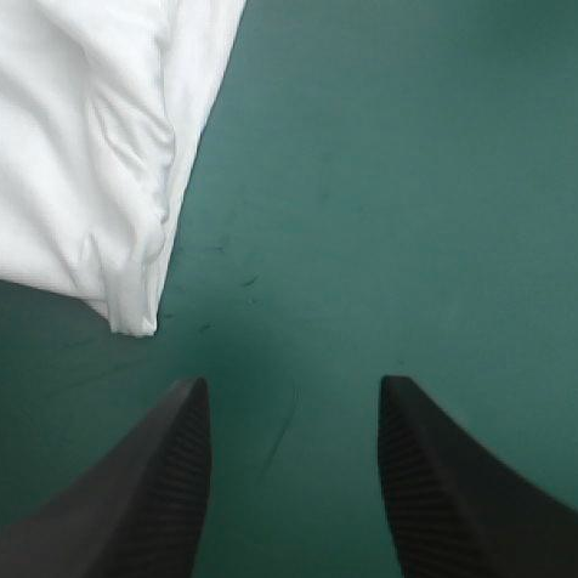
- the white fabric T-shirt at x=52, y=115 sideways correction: left by 11.6 cm
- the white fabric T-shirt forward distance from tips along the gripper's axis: 20.3 cm
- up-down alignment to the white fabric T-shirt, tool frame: up by 3.6 cm
